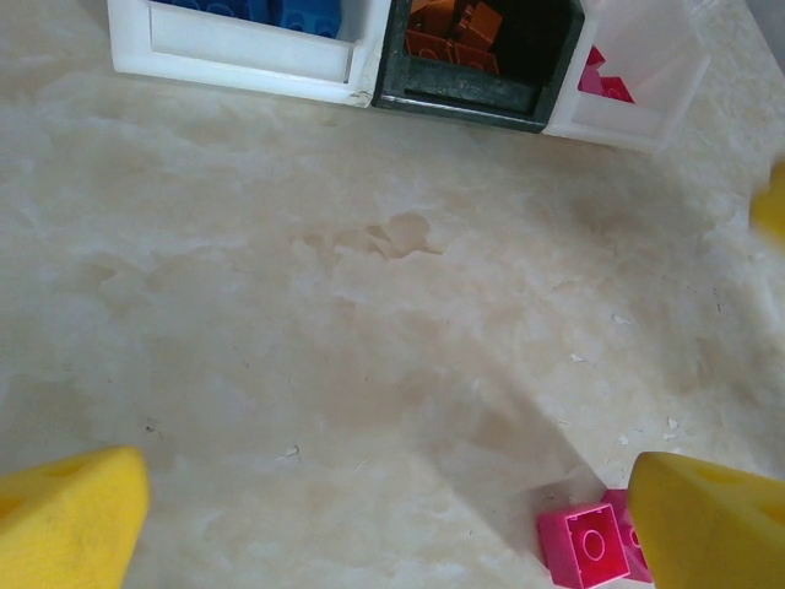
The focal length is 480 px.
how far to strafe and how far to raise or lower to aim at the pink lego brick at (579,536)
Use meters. Right 0.091m, down 0.129m
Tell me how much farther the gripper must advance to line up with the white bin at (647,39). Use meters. Approximately 0.341m
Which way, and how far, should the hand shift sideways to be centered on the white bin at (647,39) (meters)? Right 0.194m
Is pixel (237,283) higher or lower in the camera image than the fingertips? Higher
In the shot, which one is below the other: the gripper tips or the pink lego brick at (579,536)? The pink lego brick at (579,536)
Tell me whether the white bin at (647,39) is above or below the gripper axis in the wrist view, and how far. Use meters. Up 0.089m
